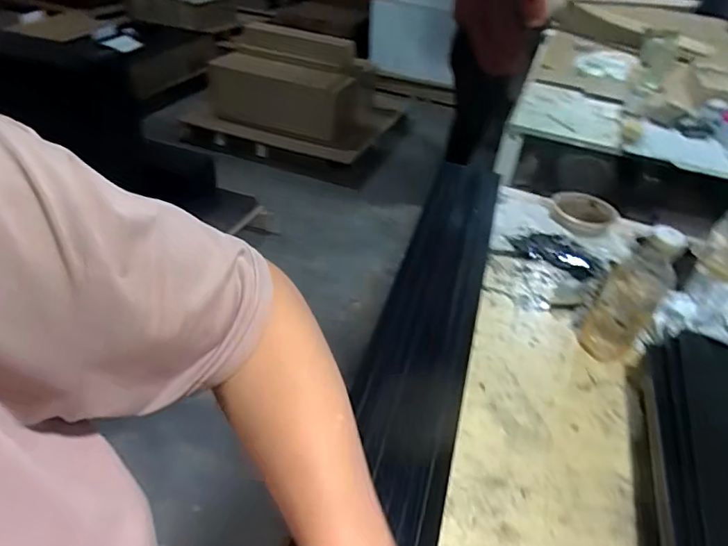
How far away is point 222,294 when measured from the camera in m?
0.29

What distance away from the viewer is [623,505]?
1.976 ft

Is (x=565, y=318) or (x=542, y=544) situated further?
(x=565, y=318)

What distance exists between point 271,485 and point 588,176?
5.110 ft

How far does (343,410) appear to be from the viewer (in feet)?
1.02

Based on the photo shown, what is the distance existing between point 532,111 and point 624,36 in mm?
1263

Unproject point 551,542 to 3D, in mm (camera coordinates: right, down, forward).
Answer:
(196, 283, 561)

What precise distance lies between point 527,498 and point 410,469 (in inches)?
10.30

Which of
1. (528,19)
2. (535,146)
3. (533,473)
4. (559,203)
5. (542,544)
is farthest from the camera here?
(528,19)

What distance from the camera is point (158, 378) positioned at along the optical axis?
0.930 feet

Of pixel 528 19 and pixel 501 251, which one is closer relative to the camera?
pixel 501 251

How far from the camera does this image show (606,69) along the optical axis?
6.044 feet

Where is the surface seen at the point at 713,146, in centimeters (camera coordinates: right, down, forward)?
(93.9, -34.1, 143.7)

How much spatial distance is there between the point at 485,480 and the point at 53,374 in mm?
510

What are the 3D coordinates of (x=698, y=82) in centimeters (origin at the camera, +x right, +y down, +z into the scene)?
(119.8, -68.3, 191.4)

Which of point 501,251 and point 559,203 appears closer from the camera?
point 501,251

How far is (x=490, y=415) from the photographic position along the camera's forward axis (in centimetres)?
68.2

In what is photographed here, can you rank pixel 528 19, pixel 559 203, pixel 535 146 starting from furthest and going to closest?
pixel 528 19, pixel 535 146, pixel 559 203

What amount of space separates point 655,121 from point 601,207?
2.141 ft

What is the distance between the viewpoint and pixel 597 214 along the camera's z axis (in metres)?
1.11

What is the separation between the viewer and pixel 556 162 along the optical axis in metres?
1.61

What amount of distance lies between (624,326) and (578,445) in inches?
7.17

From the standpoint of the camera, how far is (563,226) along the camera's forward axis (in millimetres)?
1118
